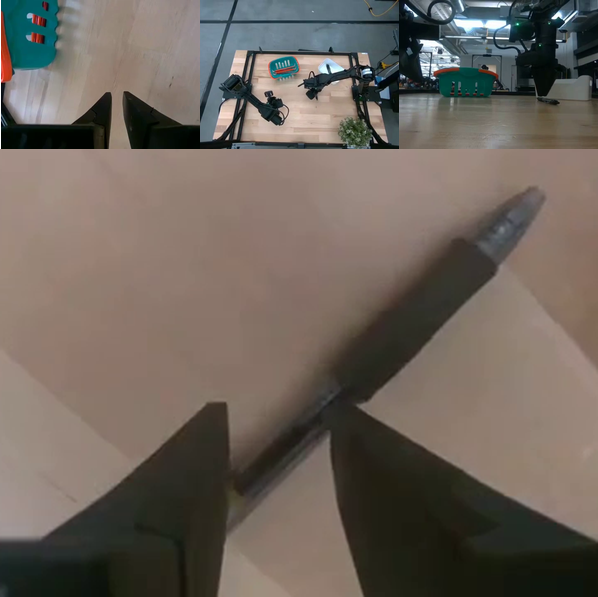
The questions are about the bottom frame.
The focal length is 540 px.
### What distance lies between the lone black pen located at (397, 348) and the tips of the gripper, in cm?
3.1cm

